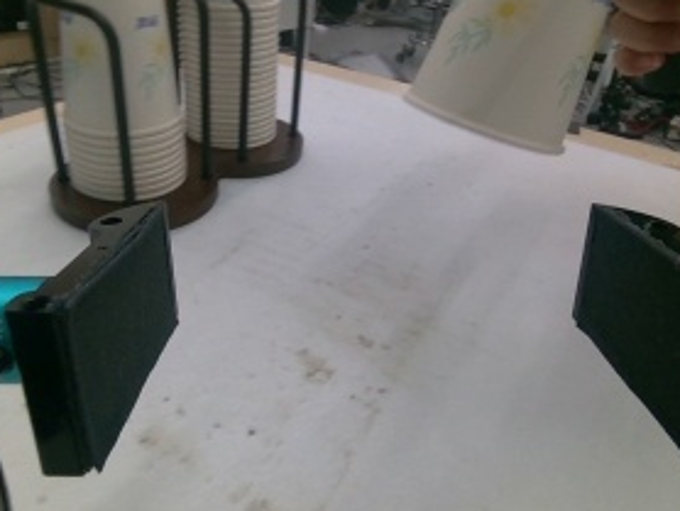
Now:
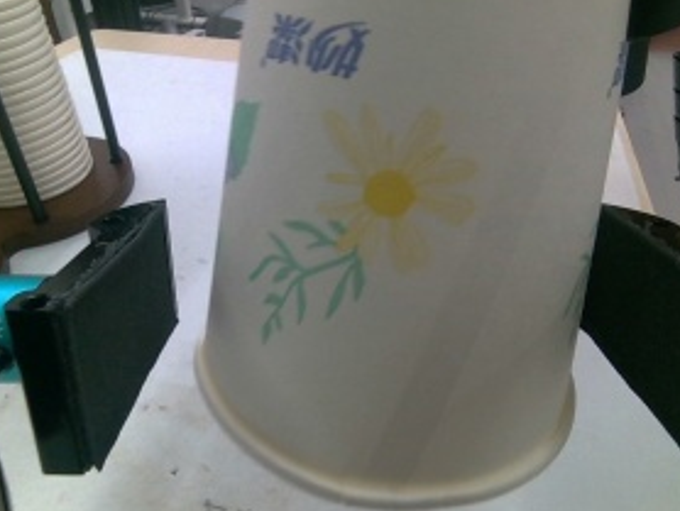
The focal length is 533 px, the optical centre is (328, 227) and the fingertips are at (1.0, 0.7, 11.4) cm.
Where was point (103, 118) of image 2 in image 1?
[294, 101]
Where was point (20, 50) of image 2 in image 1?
[265, 39]
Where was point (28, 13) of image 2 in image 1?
[273, 17]
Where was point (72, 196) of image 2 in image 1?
[263, 150]
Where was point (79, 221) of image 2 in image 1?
[263, 167]
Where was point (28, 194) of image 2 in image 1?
[241, 140]
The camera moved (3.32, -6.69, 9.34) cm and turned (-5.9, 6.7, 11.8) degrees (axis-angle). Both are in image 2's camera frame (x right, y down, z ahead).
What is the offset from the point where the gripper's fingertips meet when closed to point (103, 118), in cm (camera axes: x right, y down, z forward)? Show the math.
Match in image 1: (294, 101)
Lens distortion: small
Without the rotation = (294, 101) rotated by (5.9, -6.7, -11.8) degrees = (197, 56)
Disparity in x = 197 - 103 = 94 px
Pixels from centre = 197 - 328 = -131 px
Depth = (focal length * move right - pixels from centre * move ahead) / disparity = (533 * 3.32 - (-131) * 9.34) / 94 = (1769.56 - (-1223.54)) / 94 = 2993.1 / 94 = 31.8 cm
Right of the camera = (x - centre x) * depth / focal length = (103 - 328) * 31.8 / 533 = -13.4 cm
Down from the camera = (y - centre y) * depth / focal length = (118 - 227) * 31.8 / 533 = -6.5 cm
Offset = (right, down, depth) - fingertips = (-13.4, -6.5, 31.8) - (1.0, 0.7, 11.4) = (-14.4, -7.2, 20.4) cm
Is that point where the fingertips would close? no
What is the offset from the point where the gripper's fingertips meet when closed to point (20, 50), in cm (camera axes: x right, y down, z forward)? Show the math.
Match in image 1: (265, 39)
Lens distortion: small
Without the rotation = (265, 39) rotated by (5.9, -6.7, -11.8) degrees = (151, -6)
Disparity in x = 151 - 20 = 131 px
Pixels from centre = 151 - 328 = -177 px
Depth = (focal length * move right - pixels from centre * move ahead) / disparity = (533 * 3.32 - (-177) * 9.34) / 131 = (1769.56 - (-1653.18)) / 131 = 3422.74 / 131 = 26.1 cm
Right of the camera ~ -15.2 cm
Down from the camera ~ -8.8 cm
Offset = (right, down, depth) - fingertips = (-15.2, -8.8, 26.1) - (1.0, 0.7, 11.4) = (-16.2, -9.5, 14.7) cm
Is that point where the fingertips would close? no
